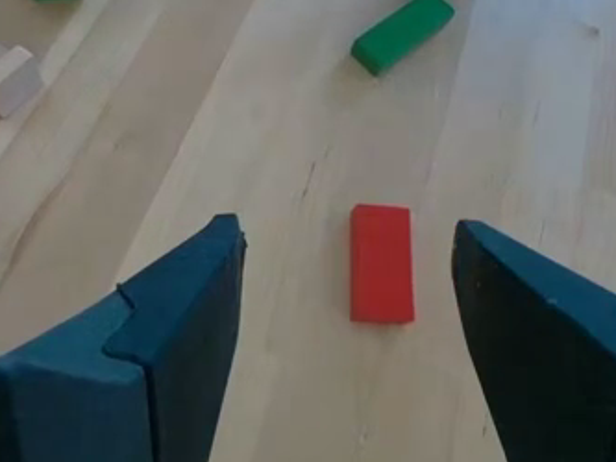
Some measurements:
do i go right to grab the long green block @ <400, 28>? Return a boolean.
true
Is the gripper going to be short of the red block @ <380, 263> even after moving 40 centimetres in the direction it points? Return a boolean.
false
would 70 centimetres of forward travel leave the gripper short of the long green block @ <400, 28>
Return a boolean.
false
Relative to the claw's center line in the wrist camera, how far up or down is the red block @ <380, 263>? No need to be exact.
down by 11 centimetres
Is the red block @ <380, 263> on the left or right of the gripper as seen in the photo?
right
